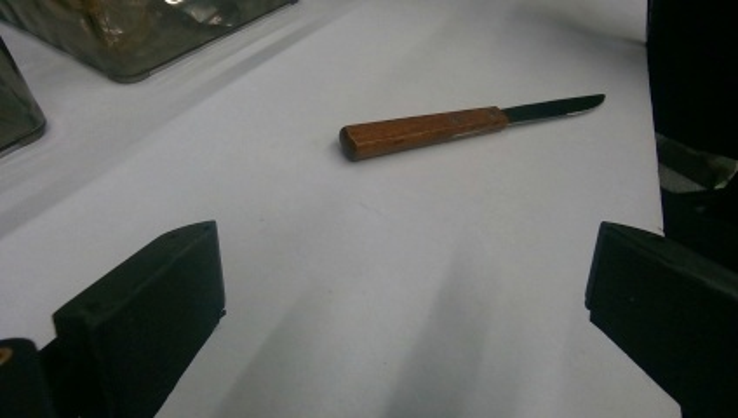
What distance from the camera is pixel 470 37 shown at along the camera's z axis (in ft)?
0.94

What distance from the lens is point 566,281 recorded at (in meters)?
0.16

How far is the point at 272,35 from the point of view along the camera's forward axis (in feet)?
0.76

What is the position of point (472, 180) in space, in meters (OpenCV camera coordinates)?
(0.051, -0.014, 0.186)

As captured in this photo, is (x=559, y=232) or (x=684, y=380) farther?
(x=559, y=232)

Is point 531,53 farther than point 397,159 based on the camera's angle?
Yes

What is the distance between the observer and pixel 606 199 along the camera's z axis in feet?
0.65

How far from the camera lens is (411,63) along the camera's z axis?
0.24 m

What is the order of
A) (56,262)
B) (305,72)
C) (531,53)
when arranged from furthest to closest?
(531,53), (305,72), (56,262)

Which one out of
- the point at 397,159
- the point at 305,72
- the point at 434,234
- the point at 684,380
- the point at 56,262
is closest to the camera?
the point at 684,380

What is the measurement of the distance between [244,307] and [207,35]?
0.16 metres

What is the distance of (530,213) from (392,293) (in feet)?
0.28

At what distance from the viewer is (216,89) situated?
190mm

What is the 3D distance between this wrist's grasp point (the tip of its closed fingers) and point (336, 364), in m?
0.05

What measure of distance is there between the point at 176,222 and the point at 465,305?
112 mm

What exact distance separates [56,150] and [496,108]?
20.8 centimetres

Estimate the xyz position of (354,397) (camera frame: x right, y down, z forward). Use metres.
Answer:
(-0.005, 0.057, 0.114)

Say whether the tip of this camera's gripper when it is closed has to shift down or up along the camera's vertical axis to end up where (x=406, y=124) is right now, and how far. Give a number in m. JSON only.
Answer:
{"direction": "up", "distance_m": 0.049}

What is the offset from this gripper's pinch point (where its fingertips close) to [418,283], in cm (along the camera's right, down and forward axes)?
(0.9, 2.0, 3.0)

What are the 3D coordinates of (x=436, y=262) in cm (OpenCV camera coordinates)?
(2.7, 2.1, 15.1)

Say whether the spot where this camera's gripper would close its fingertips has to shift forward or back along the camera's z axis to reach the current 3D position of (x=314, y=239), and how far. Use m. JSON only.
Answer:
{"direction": "forward", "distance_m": 0.033}

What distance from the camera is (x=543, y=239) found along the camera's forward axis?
0.17m

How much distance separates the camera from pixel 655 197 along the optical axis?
0.674 feet

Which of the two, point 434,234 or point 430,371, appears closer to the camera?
point 430,371

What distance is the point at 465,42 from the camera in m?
0.28

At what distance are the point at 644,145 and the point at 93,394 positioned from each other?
11.41 inches

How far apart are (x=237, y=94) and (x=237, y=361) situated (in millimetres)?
132
